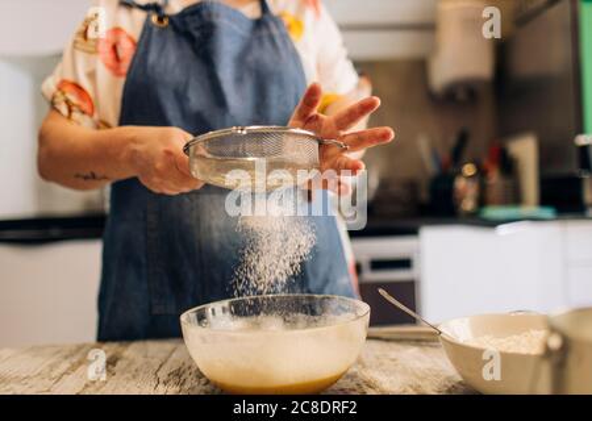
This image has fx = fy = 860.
The camera's distance to the metal sieve comes out to 1.20 metres.
In this image, the depth of the metal spoon is roughly 1.19 metres.
The range from the camera to pixel [203, 117] is 1.51 metres.
The distance from the camera to pixel [148, 91] is 1.52 metres.
Pixel [324, 280] is at a depth of 1.53 metres.
The distance from the camera to pixel [70, 94] is 1.49 metres.
